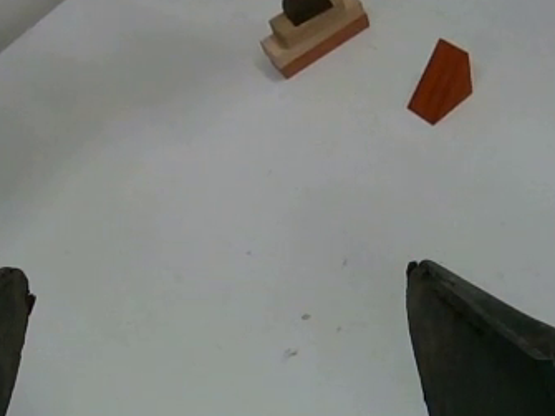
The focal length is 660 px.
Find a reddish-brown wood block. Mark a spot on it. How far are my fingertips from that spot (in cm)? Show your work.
Where the fingertips would meet: at (215, 276), depth ~ 14.9 cm
Reddish-brown wood block: at (443, 87), depth ~ 48.4 cm
Ahead = object depth - fingertip depth = 48.4 - 14.9 = 33.5 cm
Right of the fingertips ~ 15.7 cm
Down from the fingertips ~ -9.7 cm
Distance = sqrt(ahead**2 + right**2 + down**2) = sqrt(33.5**2 + 15.7**2 + (-9.7)**2) = 38.2 cm
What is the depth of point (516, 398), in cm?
8.8
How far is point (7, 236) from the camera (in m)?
0.58
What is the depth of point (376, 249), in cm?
44.9
